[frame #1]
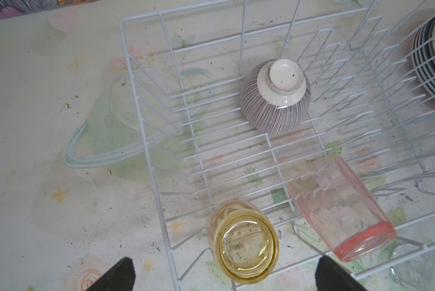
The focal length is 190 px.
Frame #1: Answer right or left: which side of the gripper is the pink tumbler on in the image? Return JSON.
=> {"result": "right"}
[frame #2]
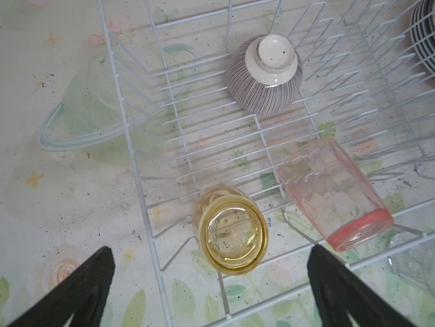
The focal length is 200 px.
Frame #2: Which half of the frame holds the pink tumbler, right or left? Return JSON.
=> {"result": "right"}
